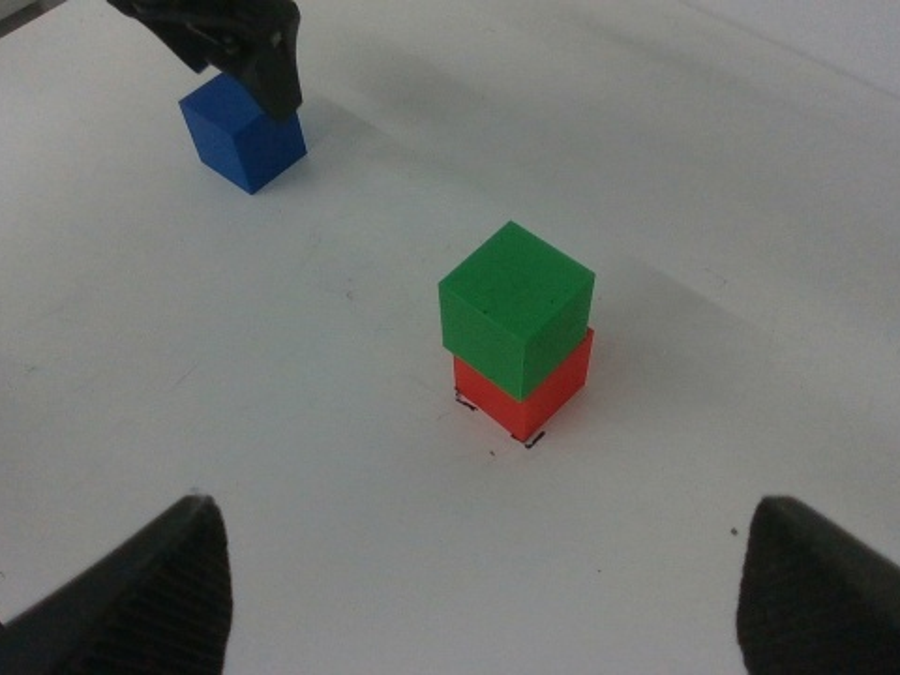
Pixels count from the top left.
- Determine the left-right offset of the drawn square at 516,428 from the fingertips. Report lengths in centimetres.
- Something like 3.2 cm right.
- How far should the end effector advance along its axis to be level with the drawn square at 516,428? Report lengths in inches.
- That'd be 11.6 in.
